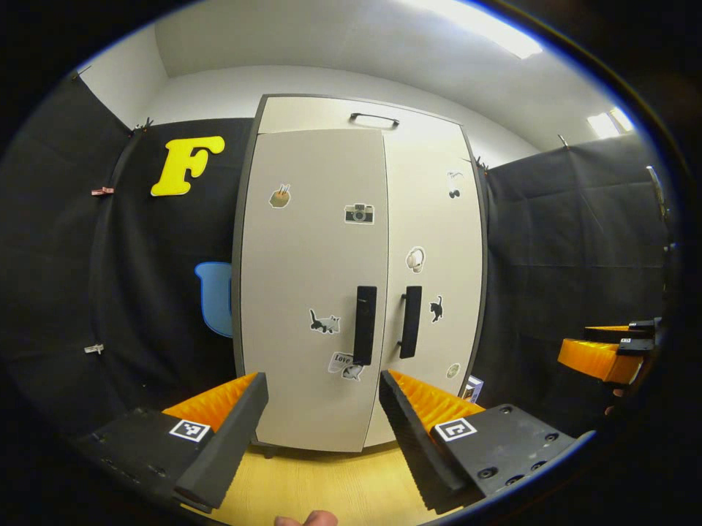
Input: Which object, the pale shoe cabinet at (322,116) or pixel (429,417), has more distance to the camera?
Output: the pale shoe cabinet at (322,116)
